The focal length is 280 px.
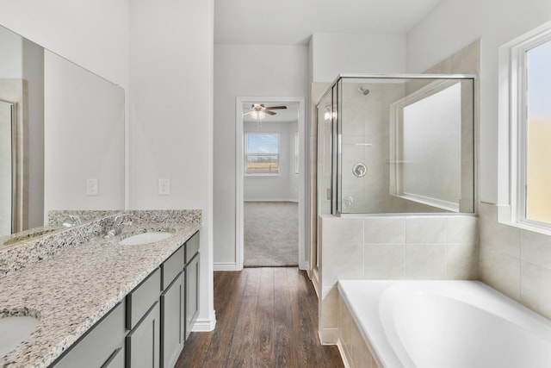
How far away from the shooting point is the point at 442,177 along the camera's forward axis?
226 cm

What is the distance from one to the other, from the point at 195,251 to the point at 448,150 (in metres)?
2.15

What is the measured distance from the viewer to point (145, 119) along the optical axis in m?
2.17

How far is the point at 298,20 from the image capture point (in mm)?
2859

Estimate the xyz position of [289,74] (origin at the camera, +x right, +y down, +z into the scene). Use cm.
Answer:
(17, -135, 340)

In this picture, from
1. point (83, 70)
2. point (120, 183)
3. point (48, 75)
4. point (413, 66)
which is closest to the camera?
point (48, 75)

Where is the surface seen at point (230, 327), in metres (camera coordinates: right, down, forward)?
(-0.36, 1.16, 2.23)

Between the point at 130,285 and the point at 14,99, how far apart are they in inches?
37.7

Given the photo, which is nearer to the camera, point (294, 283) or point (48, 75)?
point (48, 75)

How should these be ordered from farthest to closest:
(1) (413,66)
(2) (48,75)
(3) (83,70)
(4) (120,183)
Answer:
(1) (413,66) > (4) (120,183) > (3) (83,70) > (2) (48,75)

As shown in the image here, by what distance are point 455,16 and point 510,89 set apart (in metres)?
0.91

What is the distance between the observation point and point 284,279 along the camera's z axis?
10.4 feet

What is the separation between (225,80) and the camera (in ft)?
11.1

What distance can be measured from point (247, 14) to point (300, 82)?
0.98m

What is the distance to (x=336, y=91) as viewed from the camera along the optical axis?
2.29m

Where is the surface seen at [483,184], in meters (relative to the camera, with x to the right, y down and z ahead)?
(1.48, 0.00, 1.97)

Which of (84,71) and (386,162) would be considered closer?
(84,71)

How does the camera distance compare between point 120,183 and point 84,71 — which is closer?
point 84,71

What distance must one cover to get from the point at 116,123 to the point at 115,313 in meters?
1.47

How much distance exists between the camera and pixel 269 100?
134 inches

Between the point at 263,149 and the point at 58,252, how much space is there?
7448mm

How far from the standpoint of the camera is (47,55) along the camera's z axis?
56.4 inches

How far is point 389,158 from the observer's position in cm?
235
